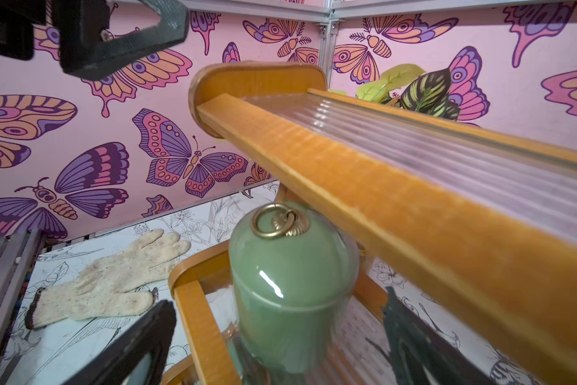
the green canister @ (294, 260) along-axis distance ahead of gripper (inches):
0.8
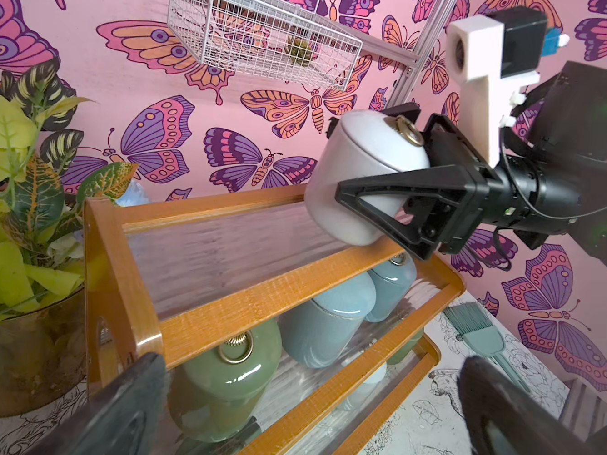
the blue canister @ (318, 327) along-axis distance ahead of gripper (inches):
5.4
